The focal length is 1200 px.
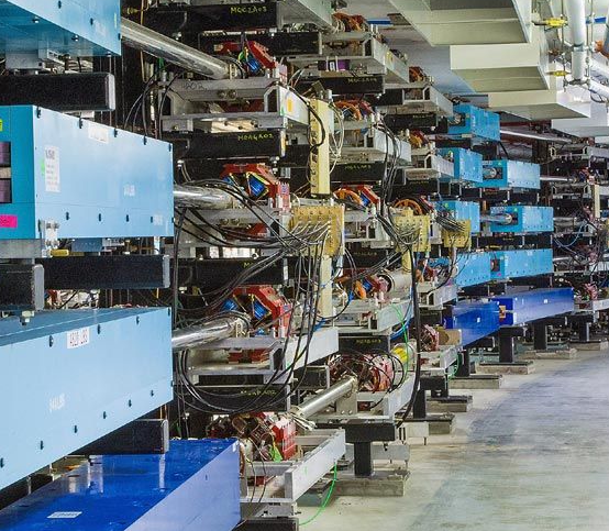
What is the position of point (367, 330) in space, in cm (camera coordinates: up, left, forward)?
(-37, -36, 684)

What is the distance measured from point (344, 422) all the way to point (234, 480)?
2899 mm

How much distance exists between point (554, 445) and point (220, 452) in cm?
511

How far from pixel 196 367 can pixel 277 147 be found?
0.95 metres

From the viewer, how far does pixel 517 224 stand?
42.5 ft

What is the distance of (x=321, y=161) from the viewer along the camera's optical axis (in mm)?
5585

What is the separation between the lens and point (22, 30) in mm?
2853

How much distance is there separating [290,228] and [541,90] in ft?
17.3

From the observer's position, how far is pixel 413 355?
27.9 feet

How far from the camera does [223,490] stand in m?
4.06

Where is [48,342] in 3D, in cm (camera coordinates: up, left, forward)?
(-16, 54, 257)

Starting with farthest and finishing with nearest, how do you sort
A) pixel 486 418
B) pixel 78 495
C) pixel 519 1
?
pixel 486 418
pixel 519 1
pixel 78 495

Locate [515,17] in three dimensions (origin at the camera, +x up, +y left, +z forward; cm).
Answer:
(129, -110, 621)

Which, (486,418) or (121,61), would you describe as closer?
(121,61)

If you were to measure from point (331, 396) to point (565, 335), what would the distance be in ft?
31.5

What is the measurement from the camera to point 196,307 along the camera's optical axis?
192 inches

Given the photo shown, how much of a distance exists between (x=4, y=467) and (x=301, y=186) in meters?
3.98

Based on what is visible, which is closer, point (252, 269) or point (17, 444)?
point (17, 444)

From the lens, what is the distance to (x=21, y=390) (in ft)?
7.95

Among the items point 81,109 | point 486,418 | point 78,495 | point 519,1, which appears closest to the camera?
point 81,109

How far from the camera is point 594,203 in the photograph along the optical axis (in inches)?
592

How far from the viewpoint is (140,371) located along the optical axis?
10.6 feet

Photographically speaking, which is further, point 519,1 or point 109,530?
point 519,1
